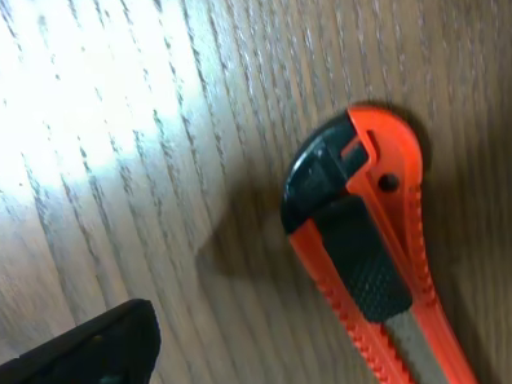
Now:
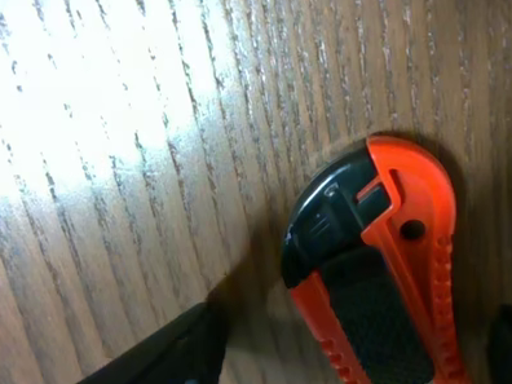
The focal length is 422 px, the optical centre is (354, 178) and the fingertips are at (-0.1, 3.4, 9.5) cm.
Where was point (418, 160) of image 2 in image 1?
[390, 122]
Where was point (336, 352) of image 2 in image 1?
[329, 288]
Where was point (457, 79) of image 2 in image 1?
[419, 57]
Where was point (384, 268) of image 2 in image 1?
[366, 213]
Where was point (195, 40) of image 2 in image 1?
[203, 31]
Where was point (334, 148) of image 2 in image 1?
[321, 117]
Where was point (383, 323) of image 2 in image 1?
[368, 262]
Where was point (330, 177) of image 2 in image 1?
[318, 139]
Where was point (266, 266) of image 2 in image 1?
[267, 218]
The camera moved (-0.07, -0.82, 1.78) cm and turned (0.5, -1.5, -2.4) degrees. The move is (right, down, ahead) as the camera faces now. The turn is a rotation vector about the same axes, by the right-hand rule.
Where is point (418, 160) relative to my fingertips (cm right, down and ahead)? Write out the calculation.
In image 1: (390, 122)
Lens distortion: small
Corrected for the turn = (390, 122) rotated by (-0.5, 1.5, 2.4) degrees = (403, 127)
Parallax in y = 127 - 160 = -33 px
Pixels from centre = 127 - 178 = -51 px
Depth = (focal length * move down - pixels from centre * move ahead) / parallax = (422 * (-0.82) - (-51) * 1.78) / (-33) = (-346.04 - (-90.78)) / (-33) = -255.26 / (-33) = 7.7 cm
Right of the camera = (x - centre x) * depth / focal length = (418 - 354) * 7.7 / 422 = 1.2 cm
Down from the camera = (y - centre y) * depth / focal length = (160 - 178) * 7.7 / 422 = -0.3 cm
Offset = (right, down, depth) - fingertips = (1.2, -0.3, 7.7) - (-0.1, 3.4, 9.5) = (1.3, -3.7, -1.8) cm
Is that point where the fingertips would close? no
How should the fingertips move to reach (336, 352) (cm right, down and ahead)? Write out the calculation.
In image 1: (329, 288)
Lens distortion: small
Corrected for the turn = (329, 288) rotated by (-0.5, 1.5, 2.4) degrees = (335, 291)
Parallax in y = 291 - 352 = -61 px
Pixels from centre = 291 - 178 = 113 px
Depth = (focal length * move down - pixels from centre * move ahead) / parallax = (422 * (-0.82) - 113 * 1.78) / (-61) = (-346.04 - 201.14) / (-61) = -547.18 / (-61) = 9.0 cm
Right of the camera = (x - centre x) * depth / focal length = (336 - 354) * 9.0 / 422 = -0.4 cm
Down from the camera = (y - centre y) * depth / focal length = (352 - 178) * 9.0 / 422 = 3.7 cm
Offset = (right, down, depth) - fingertips = (-0.4, 3.7, 9.0) - (-0.1, 3.4, 9.5) = (-0.3, 0.3, -0.5) cm
Is that point where the fingertips would close? yes
